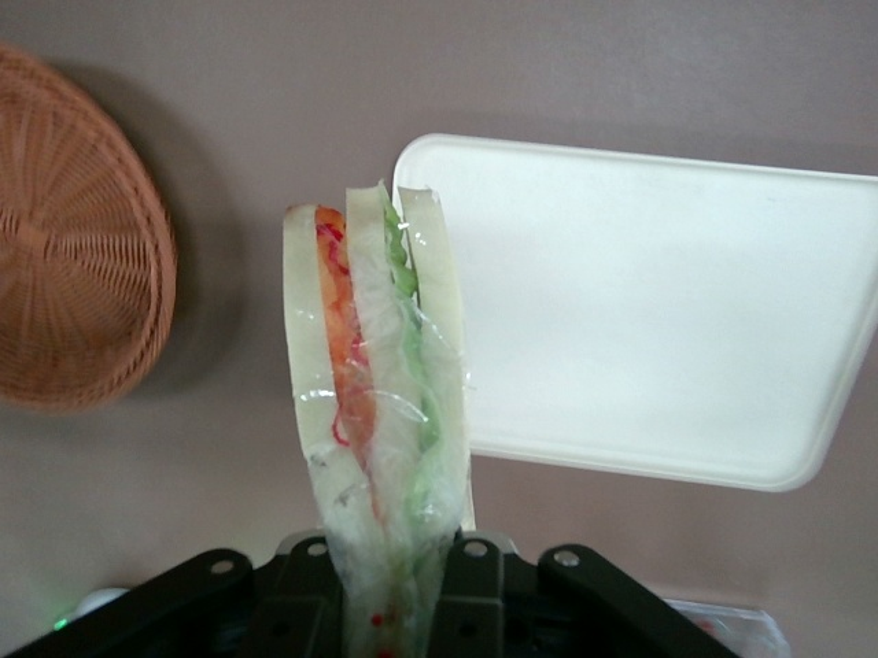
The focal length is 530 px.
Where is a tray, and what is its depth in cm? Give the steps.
Position in the image: (660, 303)
Opposite edges: (614, 471), (645, 156)
Size in pixels = √((645 − 614)² + (471 − 156)²) = 317 px
Physical size ≈ 27.0 cm
Distance = focal length × physical size ÷ size in pixels = 530 × 27.0 ÷ 317 = 45.1 cm
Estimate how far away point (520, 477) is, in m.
0.496
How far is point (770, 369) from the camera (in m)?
0.432
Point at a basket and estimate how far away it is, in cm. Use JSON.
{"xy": [69, 246], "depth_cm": 45.4}
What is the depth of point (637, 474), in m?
0.480
